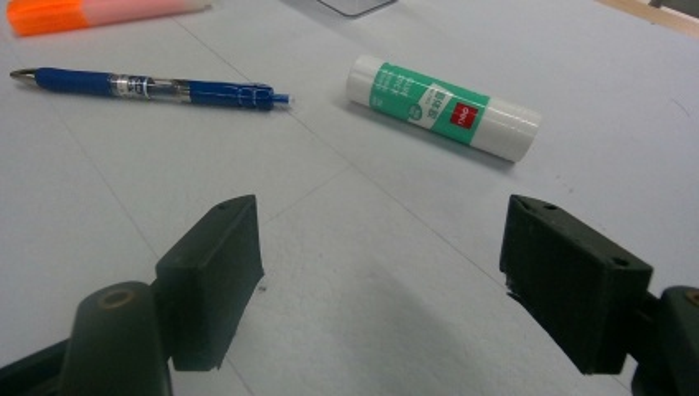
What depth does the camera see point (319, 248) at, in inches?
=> 5.8 in
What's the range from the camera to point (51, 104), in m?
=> 0.189 m
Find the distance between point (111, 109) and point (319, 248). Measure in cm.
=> 13.9 cm
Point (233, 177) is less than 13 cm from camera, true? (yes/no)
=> No
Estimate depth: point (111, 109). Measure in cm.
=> 19.0 cm
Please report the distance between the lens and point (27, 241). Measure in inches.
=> 5.5 in
